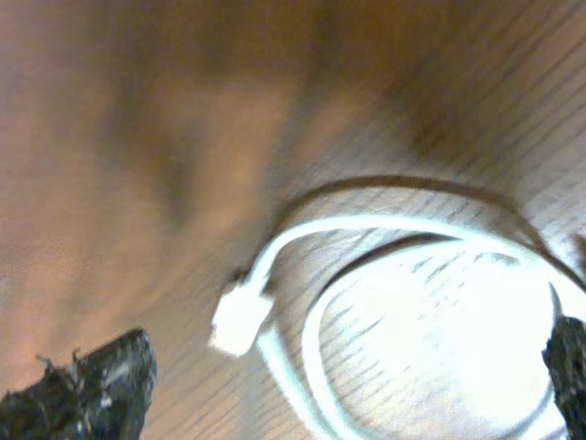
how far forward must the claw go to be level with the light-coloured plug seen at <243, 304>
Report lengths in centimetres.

3.5 centimetres

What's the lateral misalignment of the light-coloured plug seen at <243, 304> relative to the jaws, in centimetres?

left: 3.2 centimetres

